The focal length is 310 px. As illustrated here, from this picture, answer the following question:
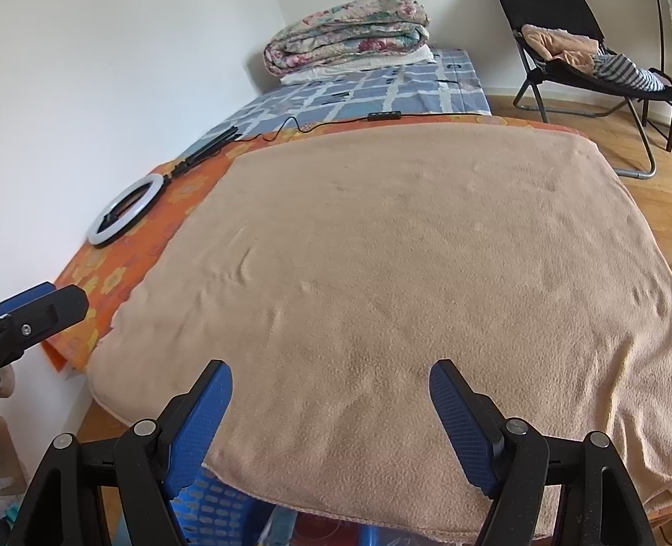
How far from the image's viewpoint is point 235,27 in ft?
3.528

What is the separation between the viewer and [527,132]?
1.292ft

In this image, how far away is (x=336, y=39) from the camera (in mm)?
1022

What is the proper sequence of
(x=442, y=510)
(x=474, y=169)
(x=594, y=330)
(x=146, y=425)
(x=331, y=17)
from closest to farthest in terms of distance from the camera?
(x=146, y=425) < (x=442, y=510) < (x=594, y=330) < (x=474, y=169) < (x=331, y=17)

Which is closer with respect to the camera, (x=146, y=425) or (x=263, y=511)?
(x=146, y=425)

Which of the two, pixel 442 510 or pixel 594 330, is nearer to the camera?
pixel 442 510

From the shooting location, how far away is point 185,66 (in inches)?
34.96

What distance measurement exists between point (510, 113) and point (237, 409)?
5.199 ft

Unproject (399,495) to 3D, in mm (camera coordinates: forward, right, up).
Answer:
(156, 40, -137)

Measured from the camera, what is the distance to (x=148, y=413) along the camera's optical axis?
23.3cm

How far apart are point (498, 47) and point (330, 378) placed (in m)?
1.772

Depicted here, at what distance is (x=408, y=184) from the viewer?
0.366m

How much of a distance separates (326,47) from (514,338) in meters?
1.312

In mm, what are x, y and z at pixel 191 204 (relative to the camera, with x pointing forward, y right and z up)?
(529, -266, 128)

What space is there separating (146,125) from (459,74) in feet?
3.348

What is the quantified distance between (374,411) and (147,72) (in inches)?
45.14

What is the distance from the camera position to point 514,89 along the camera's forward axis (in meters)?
1.292

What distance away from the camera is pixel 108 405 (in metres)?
0.263

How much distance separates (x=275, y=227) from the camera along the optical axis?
14.64 inches

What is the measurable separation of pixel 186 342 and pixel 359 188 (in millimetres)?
270

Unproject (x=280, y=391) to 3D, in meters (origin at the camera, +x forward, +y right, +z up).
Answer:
(0.227, -0.042, -0.091)

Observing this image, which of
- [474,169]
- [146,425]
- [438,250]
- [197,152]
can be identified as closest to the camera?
[146,425]

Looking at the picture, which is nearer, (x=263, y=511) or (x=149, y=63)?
(x=263, y=511)
